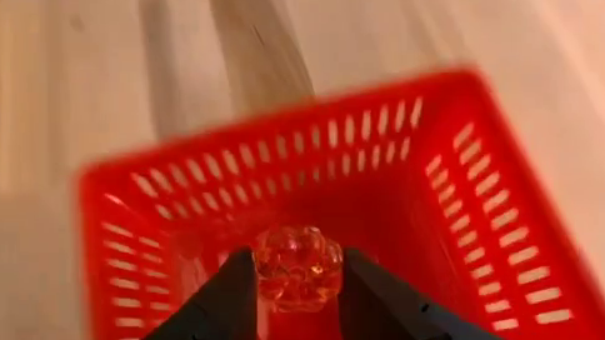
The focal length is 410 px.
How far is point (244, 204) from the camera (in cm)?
18.3
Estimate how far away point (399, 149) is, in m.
0.172
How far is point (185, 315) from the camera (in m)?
0.069
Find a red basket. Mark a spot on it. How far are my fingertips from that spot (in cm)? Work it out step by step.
Where the fingertips would meet: pixel (305, 266), depth ≈ 10.9 cm
Red basket: pixel (388, 165), depth ≈ 18.1 cm
Ahead = object depth - fingertip depth = 18.1 - 10.9 = 7.2 cm
Right of the fingertips ≈ 4.4 cm
Down from the fingertips ≈ -3.3 cm
Straight-line distance = √(ahead² + right² + down²) = √(7.2² + 4.4² + (-3.3)²) = 9.1 cm
